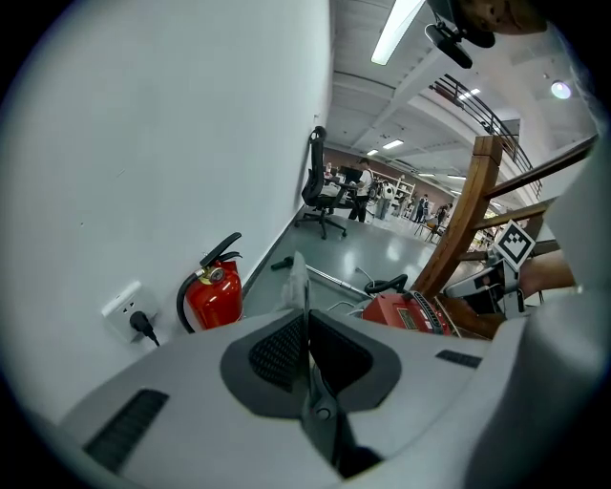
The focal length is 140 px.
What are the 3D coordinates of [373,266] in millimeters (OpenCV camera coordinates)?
(664, 256, 1275)

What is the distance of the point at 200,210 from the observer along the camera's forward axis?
300 millimetres

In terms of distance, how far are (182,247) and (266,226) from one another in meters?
0.585

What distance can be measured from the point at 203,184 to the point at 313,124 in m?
1.631

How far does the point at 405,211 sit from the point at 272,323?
6653 millimetres

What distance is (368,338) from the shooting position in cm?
6.3

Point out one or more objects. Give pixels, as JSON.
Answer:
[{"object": "dust bag", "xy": [298, 278]}]

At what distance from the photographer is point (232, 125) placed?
0.300 m

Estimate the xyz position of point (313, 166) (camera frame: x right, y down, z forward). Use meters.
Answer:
(0.105, -0.781, 1.432)

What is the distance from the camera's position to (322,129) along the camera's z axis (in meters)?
1.240

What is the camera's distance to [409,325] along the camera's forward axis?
23.9cm

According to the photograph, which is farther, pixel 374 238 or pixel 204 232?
pixel 374 238

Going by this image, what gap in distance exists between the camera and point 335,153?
5288 mm

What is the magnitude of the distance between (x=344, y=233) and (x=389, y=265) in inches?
26.22

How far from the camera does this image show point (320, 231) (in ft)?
5.732

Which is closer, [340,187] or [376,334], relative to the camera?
[376,334]

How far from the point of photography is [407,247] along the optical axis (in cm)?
202.2

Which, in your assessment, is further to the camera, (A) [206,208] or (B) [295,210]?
(B) [295,210]
